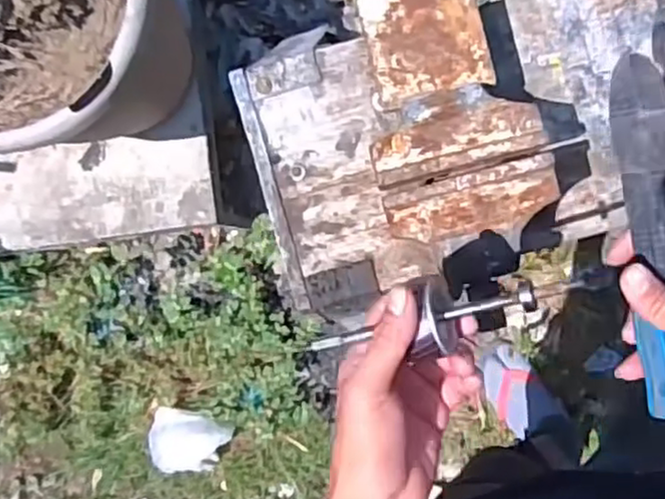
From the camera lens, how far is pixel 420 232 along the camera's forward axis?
0.590 m

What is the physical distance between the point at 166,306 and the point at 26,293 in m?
0.295

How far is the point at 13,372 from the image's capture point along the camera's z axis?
1.541 m

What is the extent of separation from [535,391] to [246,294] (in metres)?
0.602

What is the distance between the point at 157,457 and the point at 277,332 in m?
0.351

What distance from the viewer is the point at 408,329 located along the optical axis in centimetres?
41.4

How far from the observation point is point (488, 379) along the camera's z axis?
130.2cm

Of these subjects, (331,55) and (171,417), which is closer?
(331,55)

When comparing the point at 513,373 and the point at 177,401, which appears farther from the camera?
the point at 177,401

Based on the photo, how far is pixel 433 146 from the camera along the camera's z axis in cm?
59.2

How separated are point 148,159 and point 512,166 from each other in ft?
2.871

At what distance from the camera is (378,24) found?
2.189 feet

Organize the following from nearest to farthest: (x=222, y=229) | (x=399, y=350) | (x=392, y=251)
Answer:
(x=399, y=350) → (x=392, y=251) → (x=222, y=229)

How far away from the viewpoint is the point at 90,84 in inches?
36.68

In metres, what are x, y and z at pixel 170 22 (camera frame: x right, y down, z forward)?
(-0.262, -0.378, 1.203)

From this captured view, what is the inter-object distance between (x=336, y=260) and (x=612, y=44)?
15.51 inches

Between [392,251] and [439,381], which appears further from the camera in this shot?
[392,251]

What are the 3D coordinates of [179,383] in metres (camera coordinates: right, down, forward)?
(-0.308, 0.279, 1.474)

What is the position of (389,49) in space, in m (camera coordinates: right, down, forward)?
(0.058, -0.192, 0.664)

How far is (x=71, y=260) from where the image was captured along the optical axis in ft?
4.844

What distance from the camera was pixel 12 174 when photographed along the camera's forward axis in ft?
4.513

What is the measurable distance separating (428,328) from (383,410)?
5.7 cm

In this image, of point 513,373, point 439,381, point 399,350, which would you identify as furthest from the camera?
point 513,373
